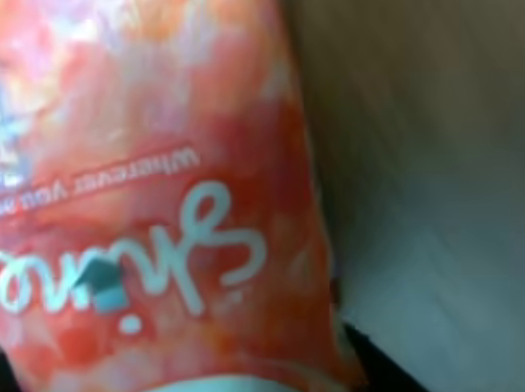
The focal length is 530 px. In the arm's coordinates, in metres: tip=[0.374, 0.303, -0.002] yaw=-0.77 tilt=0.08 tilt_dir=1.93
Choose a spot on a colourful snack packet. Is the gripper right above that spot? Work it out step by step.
Colourful snack packet: pixel (73, 108)
Going straight down, the gripper lands at: (198, 309)
Gap right in the picture ≈ -0.011 m
Gap up in the picture ≈ 0.050 m
Picture right, in the arm's axes = (cos(yaw), sin(yaw)) = (cos(-0.77), sin(-0.77)) = (0.718, -0.696)
Picture up, in the arm's axes = (-sin(yaw), cos(yaw)) = (0.696, 0.718)
Move = gap right × picture right + gap up × picture up = -0.011 × (0.718, -0.696) + 0.050 × (0.696, 0.718) = (0.027, 0.044) m
Target = tip + move = (0.374, 0.303) + (0.027, 0.044) = (0.401, 0.347) m
Length of the move = √(0.027² + 0.044²) = 0.052 m
Lined up (within 0.02 m)? 0.052 ≥ 0.02, so no
